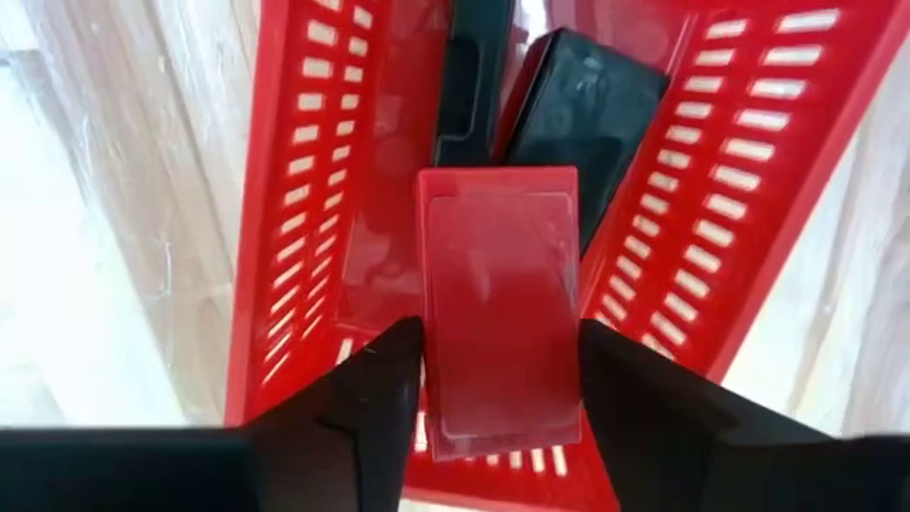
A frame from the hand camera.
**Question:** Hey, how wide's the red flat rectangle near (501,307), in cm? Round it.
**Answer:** 3 cm

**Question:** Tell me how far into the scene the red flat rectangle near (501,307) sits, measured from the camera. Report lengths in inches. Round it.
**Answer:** 4 in

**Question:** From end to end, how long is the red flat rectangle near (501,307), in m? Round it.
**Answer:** 0.06 m

